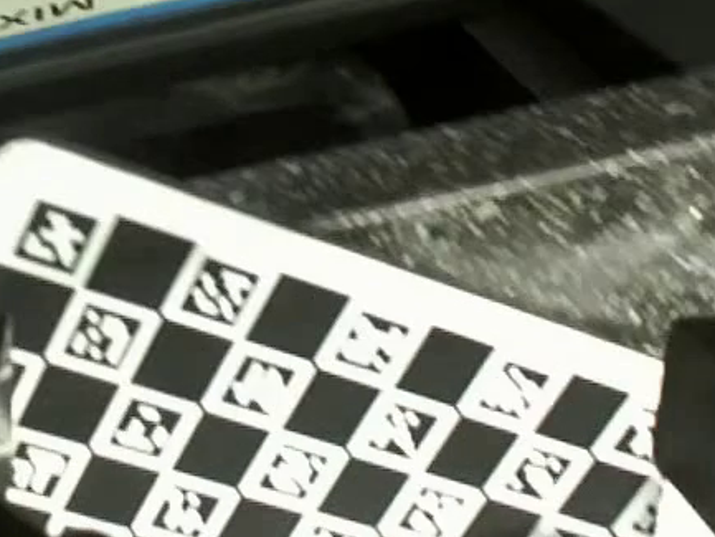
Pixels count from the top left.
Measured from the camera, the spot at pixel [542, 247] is 31 cm away.
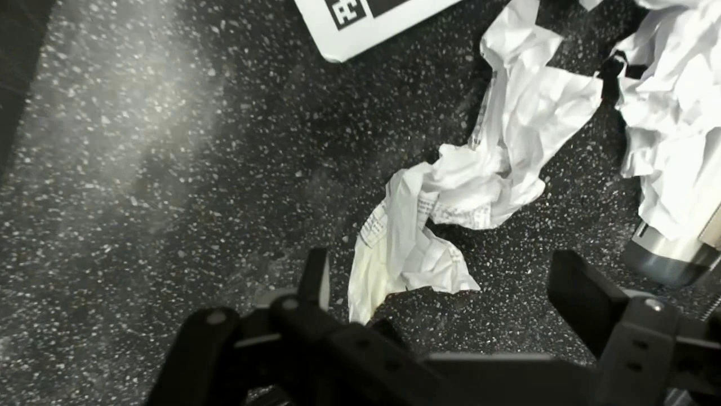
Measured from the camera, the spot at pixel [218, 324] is 10 cm away.
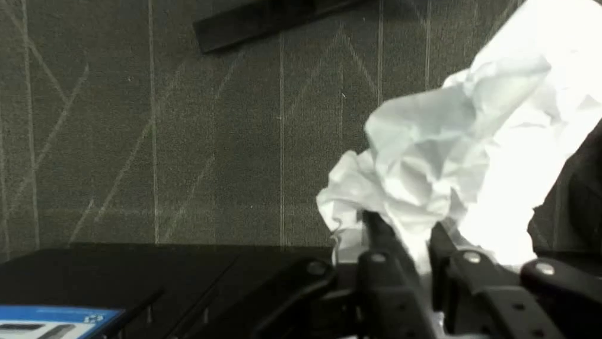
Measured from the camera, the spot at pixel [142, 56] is 103 cm away.
